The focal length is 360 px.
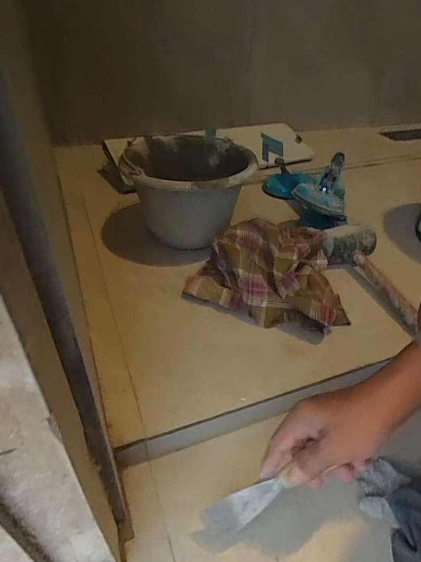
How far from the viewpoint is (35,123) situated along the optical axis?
1178mm

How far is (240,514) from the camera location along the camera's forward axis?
36.5cm

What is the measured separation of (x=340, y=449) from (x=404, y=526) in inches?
7.18

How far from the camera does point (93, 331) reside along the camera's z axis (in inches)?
21.79

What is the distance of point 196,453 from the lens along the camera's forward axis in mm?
455

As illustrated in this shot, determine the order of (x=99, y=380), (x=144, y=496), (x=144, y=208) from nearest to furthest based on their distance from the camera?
(x=144, y=496)
(x=99, y=380)
(x=144, y=208)

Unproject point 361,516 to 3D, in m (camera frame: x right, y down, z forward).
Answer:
(0.174, 0.272, 0.416)

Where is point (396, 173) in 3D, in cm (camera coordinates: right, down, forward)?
(57.5, -33.2, 111.1)

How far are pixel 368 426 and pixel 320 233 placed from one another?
422mm

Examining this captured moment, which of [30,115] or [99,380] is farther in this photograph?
[30,115]

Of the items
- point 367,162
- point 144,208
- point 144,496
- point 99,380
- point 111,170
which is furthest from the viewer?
point 367,162

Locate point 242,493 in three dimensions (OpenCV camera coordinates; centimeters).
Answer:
(3.2, 21.6, 36.6)

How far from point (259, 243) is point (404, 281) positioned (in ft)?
1.16

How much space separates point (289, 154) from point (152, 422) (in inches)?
36.36

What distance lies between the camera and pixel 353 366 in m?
0.52

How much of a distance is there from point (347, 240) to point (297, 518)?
0.45 meters

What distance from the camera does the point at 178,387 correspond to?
0.48 meters

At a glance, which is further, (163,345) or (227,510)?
(163,345)

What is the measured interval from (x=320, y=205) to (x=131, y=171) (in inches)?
14.11

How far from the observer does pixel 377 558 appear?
38.7 centimetres

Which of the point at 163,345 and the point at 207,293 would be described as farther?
the point at 207,293

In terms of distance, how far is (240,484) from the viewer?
432 millimetres

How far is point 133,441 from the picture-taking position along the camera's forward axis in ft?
1.37
